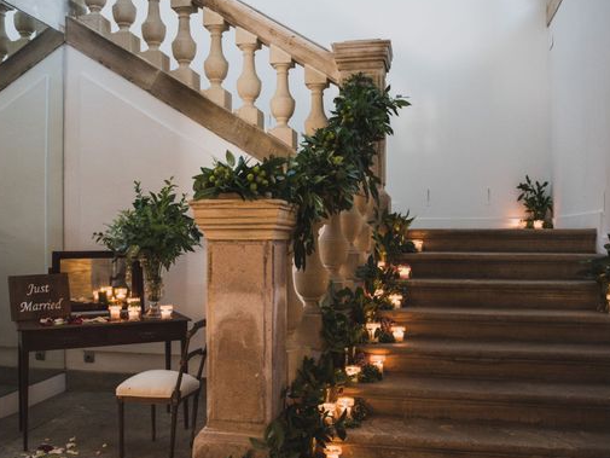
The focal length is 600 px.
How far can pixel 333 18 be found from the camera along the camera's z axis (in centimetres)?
673

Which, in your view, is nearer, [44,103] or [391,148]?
[44,103]

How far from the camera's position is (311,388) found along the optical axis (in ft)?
9.83

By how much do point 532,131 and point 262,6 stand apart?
3.23m

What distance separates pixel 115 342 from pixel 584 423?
2761mm

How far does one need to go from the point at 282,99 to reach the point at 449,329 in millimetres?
2021

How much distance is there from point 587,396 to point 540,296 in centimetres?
113

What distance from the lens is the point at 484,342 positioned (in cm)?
371

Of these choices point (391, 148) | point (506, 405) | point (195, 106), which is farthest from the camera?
point (391, 148)

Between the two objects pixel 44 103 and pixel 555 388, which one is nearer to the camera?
pixel 555 388

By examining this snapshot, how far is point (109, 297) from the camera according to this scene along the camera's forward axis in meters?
4.27

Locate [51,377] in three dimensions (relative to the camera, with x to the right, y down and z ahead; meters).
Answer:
(-2.01, 1.18, 4.74)

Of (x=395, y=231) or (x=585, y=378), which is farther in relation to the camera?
(x=395, y=231)

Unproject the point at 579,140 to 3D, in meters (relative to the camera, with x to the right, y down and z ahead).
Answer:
(2.37, -0.76, 5.28)

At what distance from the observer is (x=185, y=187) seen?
4.69 metres

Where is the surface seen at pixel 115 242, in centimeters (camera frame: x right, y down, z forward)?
(-131, 9, 416)

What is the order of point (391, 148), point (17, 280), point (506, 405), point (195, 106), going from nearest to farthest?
point (506, 405)
point (17, 280)
point (195, 106)
point (391, 148)

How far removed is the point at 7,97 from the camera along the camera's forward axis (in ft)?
14.9

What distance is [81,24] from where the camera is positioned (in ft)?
15.9

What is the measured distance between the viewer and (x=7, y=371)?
14.0ft

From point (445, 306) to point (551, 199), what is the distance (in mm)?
2857

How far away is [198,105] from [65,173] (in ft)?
4.11

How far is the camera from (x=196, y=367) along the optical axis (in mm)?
4650
